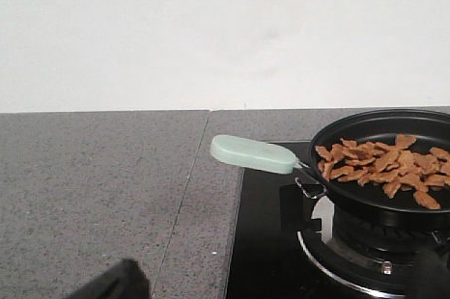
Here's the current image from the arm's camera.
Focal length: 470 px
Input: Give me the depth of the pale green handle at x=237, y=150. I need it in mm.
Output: 340
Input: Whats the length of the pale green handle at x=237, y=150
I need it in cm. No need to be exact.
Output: 7
